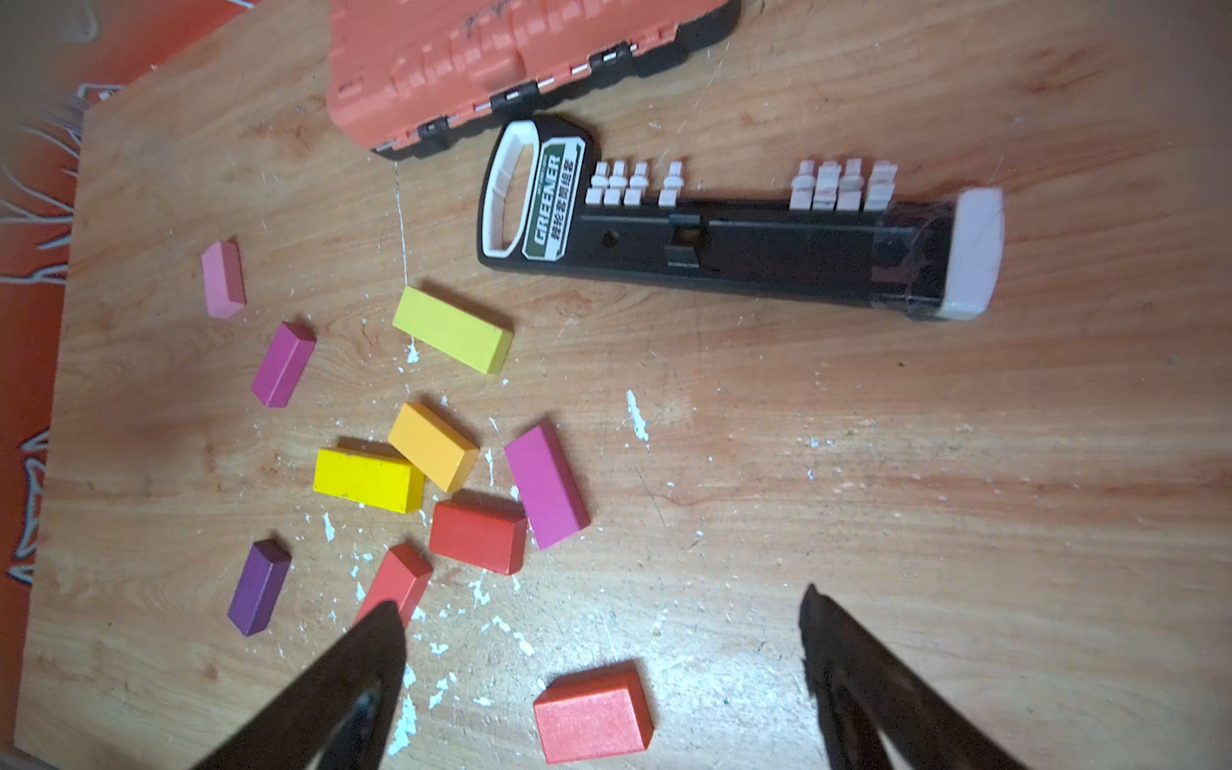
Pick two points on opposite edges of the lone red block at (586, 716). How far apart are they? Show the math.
Real size ~ 6.2 cm
Endpoints: (537, 727), (648, 703)
Apparent size = sqrt((648 - 537)**2 + (727 - 703)**2) = 114 px
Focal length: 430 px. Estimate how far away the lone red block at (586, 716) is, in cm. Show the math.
Distance = focal length * real size / apparent size = 430 * 6.2 / 114 = 23.4 cm
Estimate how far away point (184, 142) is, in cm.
46.2
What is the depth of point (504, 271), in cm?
28.5
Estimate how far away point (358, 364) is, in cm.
33.1
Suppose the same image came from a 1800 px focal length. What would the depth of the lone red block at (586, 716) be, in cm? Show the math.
Distance = focal length * real size / apparent size = 1800 * 6.2 / 114 = 97.9 cm
